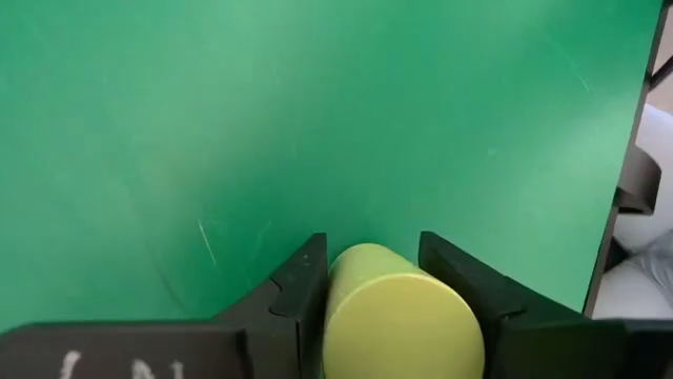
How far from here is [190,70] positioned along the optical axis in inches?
4.46

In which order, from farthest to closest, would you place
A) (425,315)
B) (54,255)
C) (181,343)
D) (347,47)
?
1. (347,47)
2. (54,255)
3. (425,315)
4. (181,343)

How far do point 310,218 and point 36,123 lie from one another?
0.287 feet

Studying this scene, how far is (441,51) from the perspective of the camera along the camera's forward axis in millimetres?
145

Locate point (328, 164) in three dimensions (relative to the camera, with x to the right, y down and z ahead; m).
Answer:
(-0.004, -0.011, 0.129)

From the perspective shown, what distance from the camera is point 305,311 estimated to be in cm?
6.4

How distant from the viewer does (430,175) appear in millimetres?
142

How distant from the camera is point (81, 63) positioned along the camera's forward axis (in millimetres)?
102

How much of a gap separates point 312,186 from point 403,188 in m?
0.037

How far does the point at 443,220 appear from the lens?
143 mm

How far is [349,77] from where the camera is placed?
133 millimetres

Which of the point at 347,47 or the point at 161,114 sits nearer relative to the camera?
the point at 161,114

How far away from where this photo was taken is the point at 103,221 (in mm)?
103

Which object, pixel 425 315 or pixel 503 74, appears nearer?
pixel 425 315

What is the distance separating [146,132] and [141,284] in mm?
49

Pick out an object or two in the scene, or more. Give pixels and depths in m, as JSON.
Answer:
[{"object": "yellow-green cylinder block", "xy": [400, 310], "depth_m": 0.066}]

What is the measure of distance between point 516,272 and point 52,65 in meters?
0.189

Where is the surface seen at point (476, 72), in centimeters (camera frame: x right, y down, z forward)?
(6.1, -5.4, 15.1)
